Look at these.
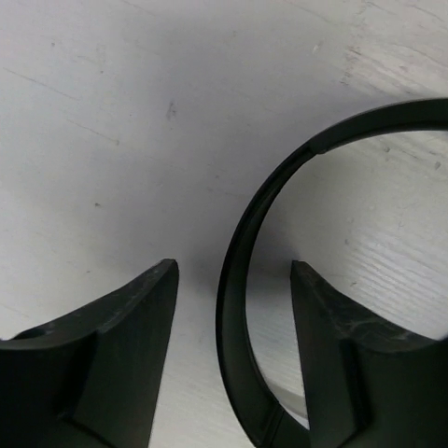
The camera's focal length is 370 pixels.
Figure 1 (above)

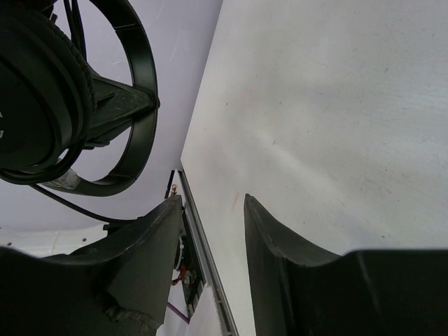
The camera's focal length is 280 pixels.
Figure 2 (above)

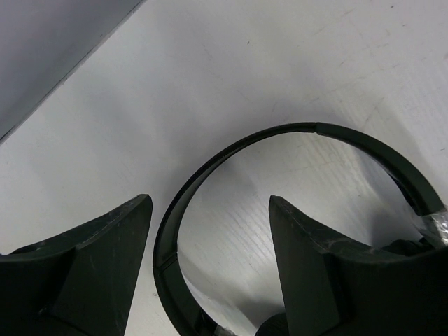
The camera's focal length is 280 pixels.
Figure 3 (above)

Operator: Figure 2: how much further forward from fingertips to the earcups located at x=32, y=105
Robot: 6 mm
